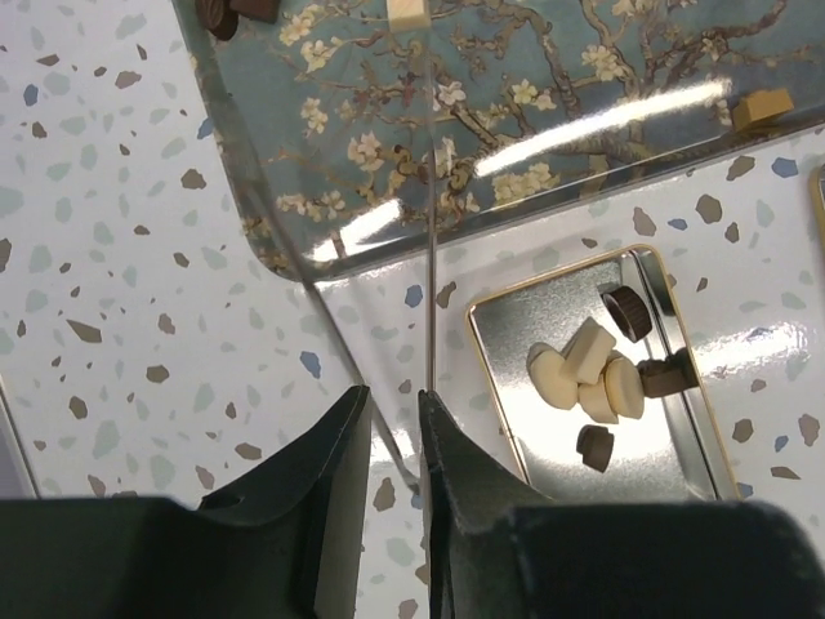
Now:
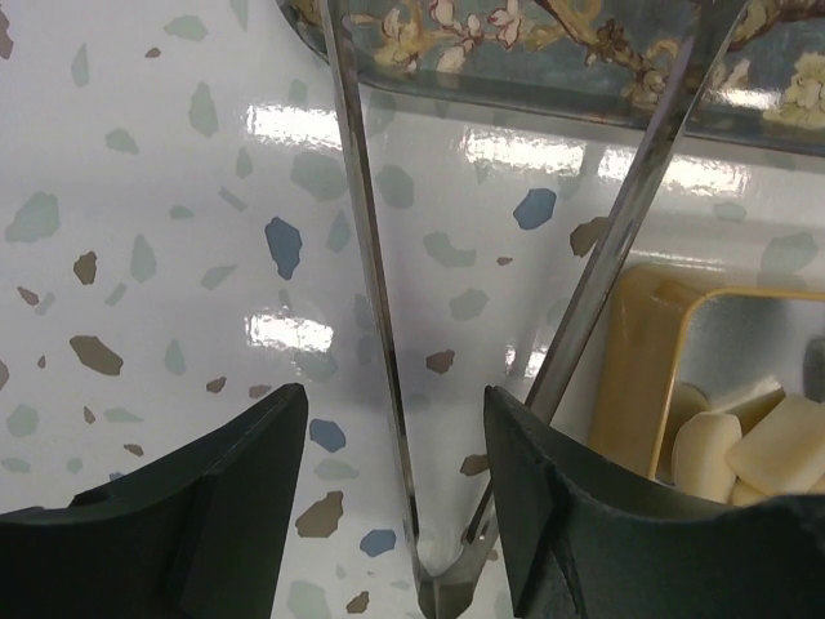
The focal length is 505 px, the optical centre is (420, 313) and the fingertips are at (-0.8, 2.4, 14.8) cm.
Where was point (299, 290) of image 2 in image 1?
[326, 381]
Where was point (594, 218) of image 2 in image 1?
[443, 287]
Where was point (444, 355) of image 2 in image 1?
[405, 383]
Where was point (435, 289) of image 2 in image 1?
[386, 353]
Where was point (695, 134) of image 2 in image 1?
[468, 232]
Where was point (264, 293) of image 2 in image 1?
[311, 389]
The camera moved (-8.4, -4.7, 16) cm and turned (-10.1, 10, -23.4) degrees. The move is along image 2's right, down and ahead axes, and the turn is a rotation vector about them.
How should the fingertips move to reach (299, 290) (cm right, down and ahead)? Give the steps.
Match in image 1: (326, 381)
Lens distortion: small
Corrected for the turn = (326, 381) rotated by (10.1, -10, 23.4) degrees = (231, 231)
Parallax in x = 231 − 299 = -68 px
Pixels from centre = 231 − 420 = -189 px
Depth = (focal length × move right − pixels from centre × move ahead) / parallax = (505 × (-8.4) − (-189) × 16) / (-68) = (-4242 − (-3024)) / (-68) = -1218 / (-68) = 17.9 cm
Right of the camera = (x − centre x) × depth / focal length = (299 − 420) × 17.9 / 505 = -4.3 cm
Down from the camera = (y − centre y) × depth / focal length = (290 − 313) × 17.9 / 505 = -0.8 cm
From the fingertips = (right, down, depth) − fingertips = (-4.3, -0.8, 17.9) − (-0.8, 2.4, 14.8) = (-3.5, -3.2, 3.1) cm
Is that point where the fingertips would close? no
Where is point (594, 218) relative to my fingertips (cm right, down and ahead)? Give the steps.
Match in image 1: (443, 287)
Lens distortion: small
Corrected for the turn = (443, 287) rotated by (10.1, -10, 23.4) degrees = (383, 192)
Parallax in x = 383 − 594 = -211 px
Pixels from centre = 383 − 420 = -37 px
Depth = (focal length × move right − pixels from centre × move ahead) / parallax = (505 × (-8.4) − (-37) × 16) / (-211) = (-4242 − (-592)) / (-211) = -3650 / (-211) = 17.3 cm
Right of the camera = (x − centre x) × depth / focal length = (594 − 420) × 17.3 / 505 = 6.0 cm
Down from the camera = (y − centre y) × depth / focal length = (218 − 313) × 17.3 / 505 = -3.3 cm
From the fingertips = (right, down, depth) − fingertips = (6.0, -3.3, 17.3) − (-0.8, 2.4, 14.8) = (6.8, -5.7, 2.5) cm
Is that point where the fingertips would close? no
